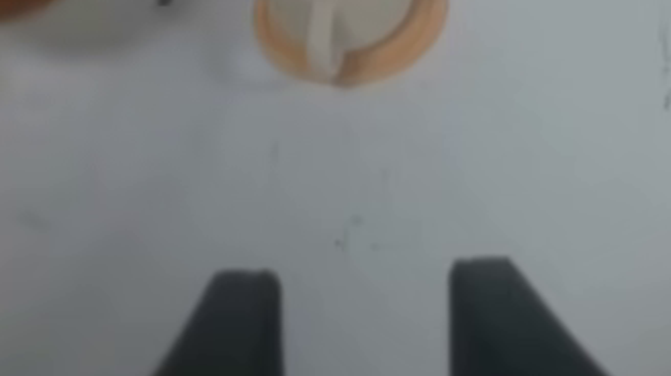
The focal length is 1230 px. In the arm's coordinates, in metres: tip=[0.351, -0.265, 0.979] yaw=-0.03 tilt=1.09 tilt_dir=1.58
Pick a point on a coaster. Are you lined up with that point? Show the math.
Coaster: pixel (367, 66)
Going straight down, the gripper lands: below the image
Offset right in the image ≈ 0.000 m
Offset up in the image ≈ 0.217 m
Image right, in the arm's axes = (cos(yaw), sin(yaw)) = (cos(-0.03), sin(-0.03)) = (1.000, -0.030)
Image up, in the arm's axes = (-sin(yaw), cos(yaw)) = (0.030, 1.000)
Move = offset right × image right + offset up × image up = 0.000 × (1.000, -0.030) + 0.217 × (0.030, 1.000) = (0.007, 0.217) m
Goal = tip + move = (0.351, -0.265) + (0.007, 0.217) = (0.358, -0.048) m
Length of the move = √(0.007² + 0.217²) = 0.217 m
Lined up (within 0.02 m)? 0.217 ≥ 0.02, so no
